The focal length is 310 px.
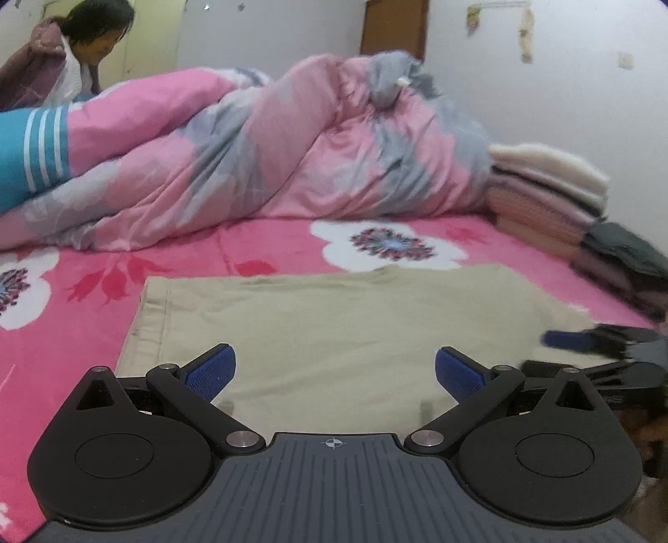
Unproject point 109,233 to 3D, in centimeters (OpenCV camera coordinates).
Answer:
(-31.0, -6.0, 34.9)

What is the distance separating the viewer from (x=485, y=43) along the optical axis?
132.9cm

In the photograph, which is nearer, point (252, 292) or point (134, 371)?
point (134, 371)

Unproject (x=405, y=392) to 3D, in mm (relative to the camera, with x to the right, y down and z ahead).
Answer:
(45, 73, 186)

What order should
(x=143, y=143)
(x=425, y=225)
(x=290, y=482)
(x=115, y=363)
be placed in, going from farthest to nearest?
(x=425, y=225)
(x=143, y=143)
(x=115, y=363)
(x=290, y=482)

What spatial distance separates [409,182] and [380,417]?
482 millimetres

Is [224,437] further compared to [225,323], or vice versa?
[225,323]

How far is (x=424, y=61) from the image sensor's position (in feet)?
5.819

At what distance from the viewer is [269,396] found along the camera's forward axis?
170 millimetres

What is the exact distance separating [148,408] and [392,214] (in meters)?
0.583

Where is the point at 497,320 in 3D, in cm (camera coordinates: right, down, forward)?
(15.8, 4.2, 27.5)

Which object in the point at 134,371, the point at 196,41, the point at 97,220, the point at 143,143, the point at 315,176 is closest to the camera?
the point at 134,371

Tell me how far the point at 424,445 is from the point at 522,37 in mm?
1987

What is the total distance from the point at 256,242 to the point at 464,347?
1.006 ft

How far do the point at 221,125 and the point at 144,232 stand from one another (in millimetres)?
204

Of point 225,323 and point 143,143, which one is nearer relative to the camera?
point 225,323

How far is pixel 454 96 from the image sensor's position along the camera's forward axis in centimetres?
165.7

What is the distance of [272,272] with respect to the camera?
36.5 centimetres

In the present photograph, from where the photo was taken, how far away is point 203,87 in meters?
0.471

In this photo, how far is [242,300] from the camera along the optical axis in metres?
0.253

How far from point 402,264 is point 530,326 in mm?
190

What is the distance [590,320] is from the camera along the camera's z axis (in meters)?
0.271

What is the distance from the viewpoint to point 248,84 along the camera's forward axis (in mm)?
587
